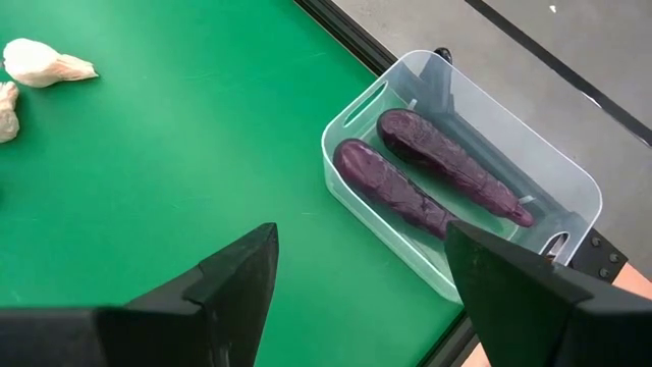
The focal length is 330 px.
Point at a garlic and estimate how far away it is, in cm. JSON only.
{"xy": [37, 65], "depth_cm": 30.0}
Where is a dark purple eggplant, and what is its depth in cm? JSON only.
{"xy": [409, 133], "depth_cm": 30.0}
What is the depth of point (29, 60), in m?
0.298
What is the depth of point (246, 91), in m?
0.346
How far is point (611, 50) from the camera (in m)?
1.473
